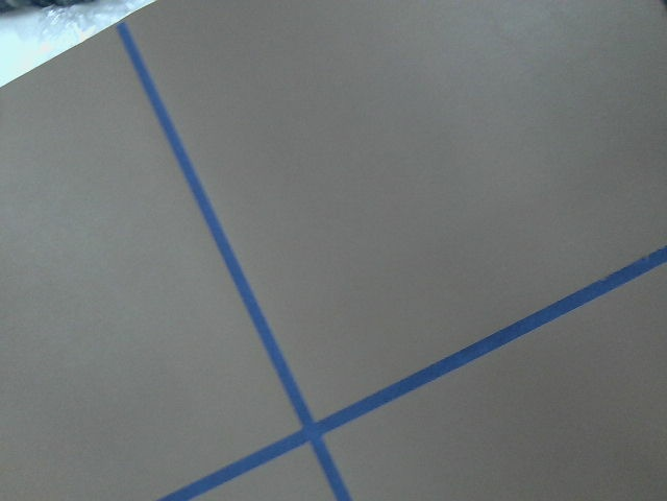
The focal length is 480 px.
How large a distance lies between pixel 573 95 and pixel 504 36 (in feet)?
0.240

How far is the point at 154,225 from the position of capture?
1.304 feet

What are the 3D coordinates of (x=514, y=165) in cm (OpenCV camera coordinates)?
(13.6, -6.6, 36.6)

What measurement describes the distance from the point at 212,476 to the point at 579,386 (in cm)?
26.6

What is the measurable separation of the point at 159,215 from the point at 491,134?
27.2cm

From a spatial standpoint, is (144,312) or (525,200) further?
(144,312)

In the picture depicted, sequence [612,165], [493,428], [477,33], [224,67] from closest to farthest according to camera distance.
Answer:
1. [493,428]
2. [612,165]
3. [477,33]
4. [224,67]

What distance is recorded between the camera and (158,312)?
1.253 feet

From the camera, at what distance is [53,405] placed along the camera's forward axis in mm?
379

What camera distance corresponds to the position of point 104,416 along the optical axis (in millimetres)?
372

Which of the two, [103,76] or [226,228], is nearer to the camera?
[226,228]

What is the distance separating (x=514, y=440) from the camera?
1.078 feet

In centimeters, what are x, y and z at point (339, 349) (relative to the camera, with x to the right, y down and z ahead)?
(0.4, 7.0, 35.7)

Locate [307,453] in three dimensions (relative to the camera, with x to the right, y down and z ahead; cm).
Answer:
(-1.9, 14.2, 34.5)

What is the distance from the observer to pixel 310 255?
374 millimetres

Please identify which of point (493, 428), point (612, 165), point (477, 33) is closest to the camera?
point (493, 428)

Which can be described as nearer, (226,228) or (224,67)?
(226,228)

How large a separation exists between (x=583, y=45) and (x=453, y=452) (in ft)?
1.059

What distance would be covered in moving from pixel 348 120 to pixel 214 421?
0.835 ft

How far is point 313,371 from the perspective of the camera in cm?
35.6

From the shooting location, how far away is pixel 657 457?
314 millimetres

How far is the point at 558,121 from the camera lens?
0.368m

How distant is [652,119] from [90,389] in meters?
0.475
